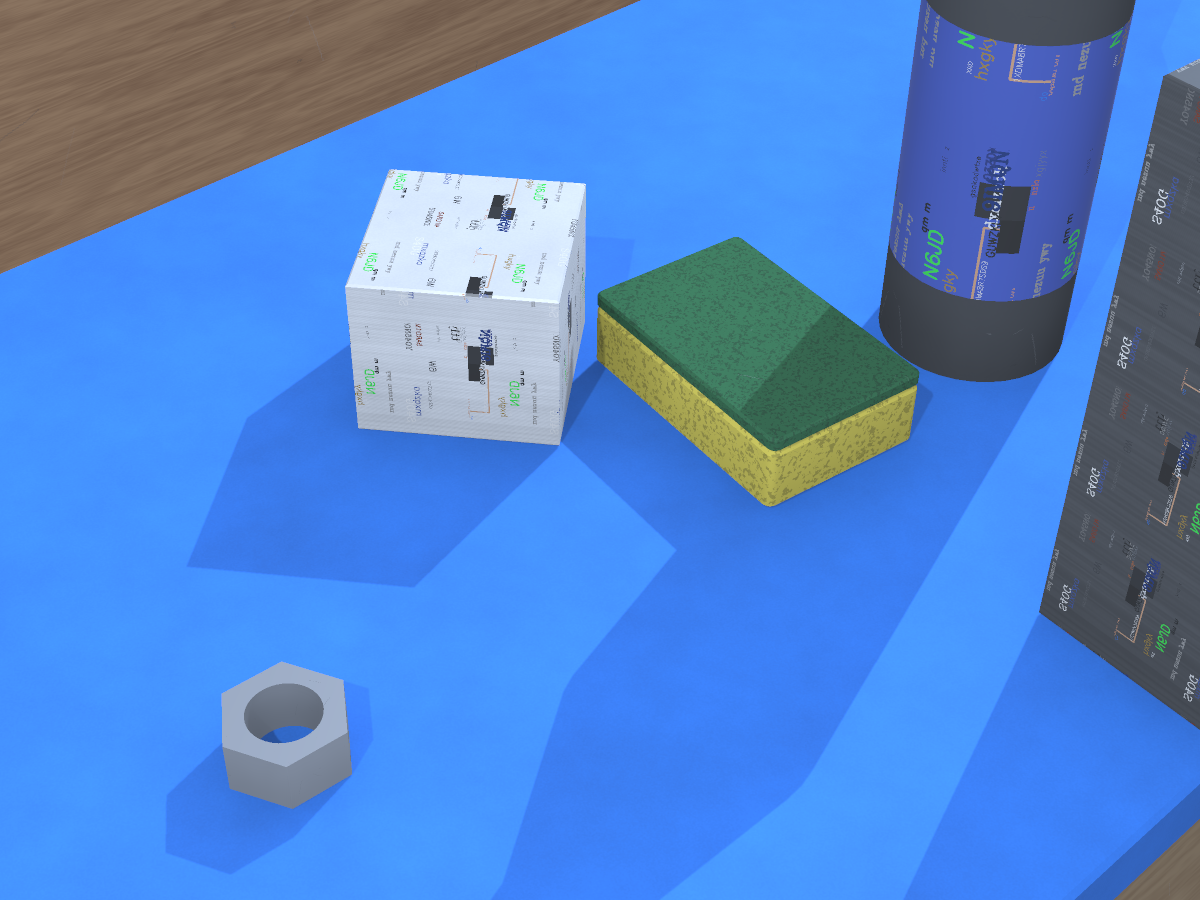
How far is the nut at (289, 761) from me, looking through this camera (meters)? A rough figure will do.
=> Approximately 0.58m.
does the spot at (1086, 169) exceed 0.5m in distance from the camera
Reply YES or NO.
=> YES.
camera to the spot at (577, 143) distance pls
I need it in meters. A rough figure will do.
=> Approximately 0.89m.
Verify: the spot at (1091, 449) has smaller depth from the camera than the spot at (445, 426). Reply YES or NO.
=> YES.
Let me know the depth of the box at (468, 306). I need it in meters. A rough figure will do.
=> Approximately 0.68m.
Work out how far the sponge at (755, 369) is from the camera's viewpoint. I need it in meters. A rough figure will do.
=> Approximately 0.71m.
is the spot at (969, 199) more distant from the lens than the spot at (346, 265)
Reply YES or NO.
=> NO.
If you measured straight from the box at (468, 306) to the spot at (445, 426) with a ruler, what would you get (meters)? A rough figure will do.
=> Approximately 0.06m.
